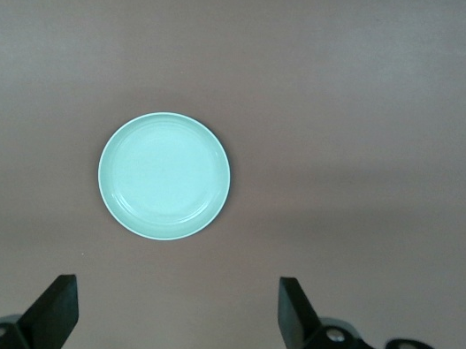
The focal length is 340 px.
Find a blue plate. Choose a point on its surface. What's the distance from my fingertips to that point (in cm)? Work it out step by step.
Where the fingertips would meet: pixel (181, 284), depth ≈ 16.4 cm
Blue plate: pixel (163, 172), depth ≈ 53.5 cm
Forward = object depth − fingertip depth = 53.5 − 16.4 = 37.1 cm
Right of the fingertips ≈ -5.3 cm
Down from the fingertips ≈ -4.1 cm
Distance = √(forward² + right² + down²) = √(37.1² + (-5.3)² + (-4.1)²) = 37.7 cm
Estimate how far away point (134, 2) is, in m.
0.494
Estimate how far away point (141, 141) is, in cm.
52.4
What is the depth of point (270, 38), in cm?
50.6
